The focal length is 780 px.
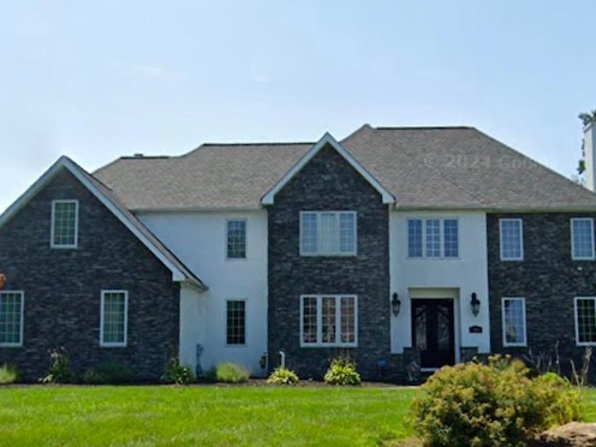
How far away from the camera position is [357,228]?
79.3 feet

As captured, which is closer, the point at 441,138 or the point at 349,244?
the point at 349,244

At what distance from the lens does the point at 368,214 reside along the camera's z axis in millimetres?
24187

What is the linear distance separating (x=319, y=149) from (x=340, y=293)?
4534 millimetres

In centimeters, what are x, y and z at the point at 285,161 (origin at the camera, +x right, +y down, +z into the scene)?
(-46, -226, 2862)

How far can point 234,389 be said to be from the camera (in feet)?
59.1

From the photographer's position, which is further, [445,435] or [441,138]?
[441,138]

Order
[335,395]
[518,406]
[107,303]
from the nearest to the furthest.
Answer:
[518,406] < [335,395] < [107,303]

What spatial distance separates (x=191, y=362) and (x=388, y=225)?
733 cm

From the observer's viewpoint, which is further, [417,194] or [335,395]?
[417,194]

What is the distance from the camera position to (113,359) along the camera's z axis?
2256 cm

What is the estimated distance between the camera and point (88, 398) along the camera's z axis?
14996 mm

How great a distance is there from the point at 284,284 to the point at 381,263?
10.0ft

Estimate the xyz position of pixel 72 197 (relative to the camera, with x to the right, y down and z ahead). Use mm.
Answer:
(-6699, -767, 23579)

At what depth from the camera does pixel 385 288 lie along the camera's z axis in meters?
23.9

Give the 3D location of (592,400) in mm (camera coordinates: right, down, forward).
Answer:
(6057, 3640, 15827)

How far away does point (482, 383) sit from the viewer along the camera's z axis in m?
10.6

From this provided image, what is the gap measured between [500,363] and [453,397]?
2.04 meters

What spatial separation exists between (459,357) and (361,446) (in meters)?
15.1

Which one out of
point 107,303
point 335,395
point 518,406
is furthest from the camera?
point 107,303

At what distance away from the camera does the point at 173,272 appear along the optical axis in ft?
73.1

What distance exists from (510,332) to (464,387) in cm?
1571

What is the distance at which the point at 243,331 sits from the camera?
25.3 m
